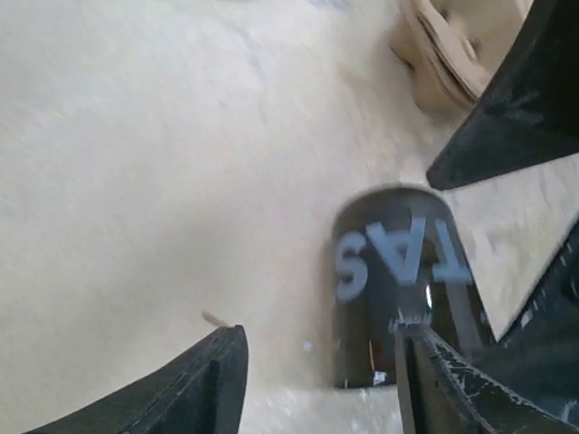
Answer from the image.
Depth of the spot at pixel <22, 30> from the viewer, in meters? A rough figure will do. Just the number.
0.27
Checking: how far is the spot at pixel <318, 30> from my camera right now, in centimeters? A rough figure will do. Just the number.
35
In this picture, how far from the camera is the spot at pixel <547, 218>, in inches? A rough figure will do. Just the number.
16
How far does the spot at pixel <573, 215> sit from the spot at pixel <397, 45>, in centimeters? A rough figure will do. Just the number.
20
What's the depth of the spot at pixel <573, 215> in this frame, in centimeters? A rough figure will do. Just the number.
41
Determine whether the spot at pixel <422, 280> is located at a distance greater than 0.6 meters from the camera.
no
